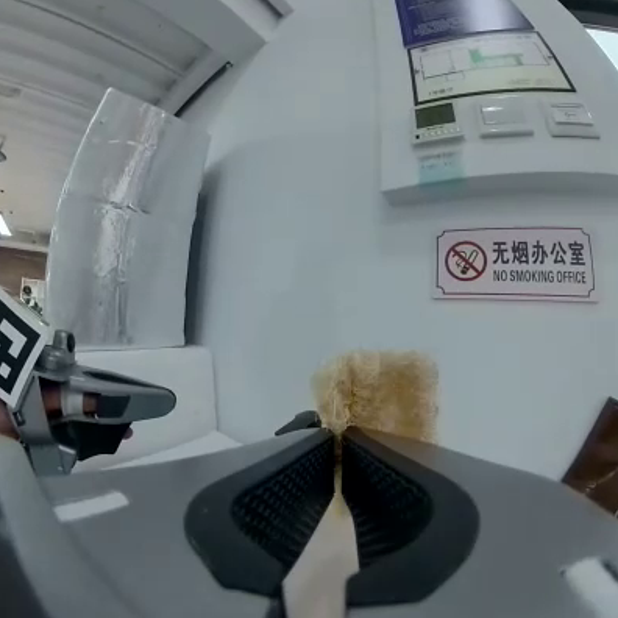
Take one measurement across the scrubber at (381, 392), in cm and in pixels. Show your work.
True size ≈ 6.5 cm
Endpoints: (310, 386), (436, 397)
Size in pixels = sqrt((436 - 310)^2 + (397 - 386)^2) = 126 px
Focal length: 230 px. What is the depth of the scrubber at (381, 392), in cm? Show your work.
Distance from the camera = focal length * true size / size in pixels = 230 * 6.5 / 126 = 11.9 cm
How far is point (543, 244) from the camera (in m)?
0.28
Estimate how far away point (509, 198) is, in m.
0.31
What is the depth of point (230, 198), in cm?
63.1
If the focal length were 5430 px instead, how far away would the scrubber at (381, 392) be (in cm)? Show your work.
Distance from the camera = focal length * true size / size in pixels = 5430 * 6.5 / 126 = 280.1 cm
